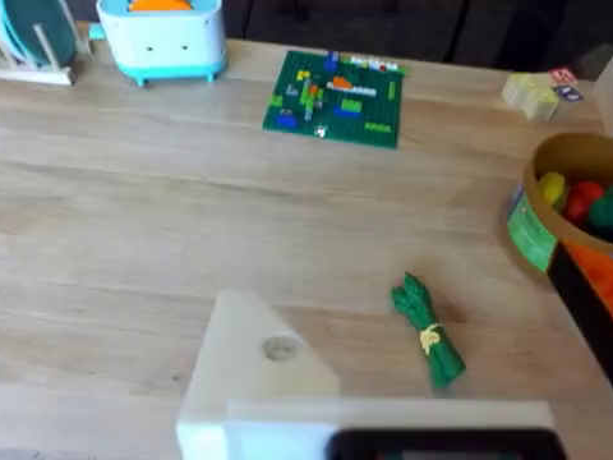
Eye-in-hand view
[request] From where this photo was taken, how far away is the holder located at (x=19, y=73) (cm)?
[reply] about 60 centimeters
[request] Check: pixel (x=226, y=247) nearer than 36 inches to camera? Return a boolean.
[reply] true
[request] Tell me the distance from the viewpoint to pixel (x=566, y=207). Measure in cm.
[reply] about 45 centimeters
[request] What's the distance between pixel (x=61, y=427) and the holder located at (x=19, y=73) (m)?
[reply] about 0.44 meters
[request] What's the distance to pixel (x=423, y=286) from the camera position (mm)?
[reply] about 420 millimeters
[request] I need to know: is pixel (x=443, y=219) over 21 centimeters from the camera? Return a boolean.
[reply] true
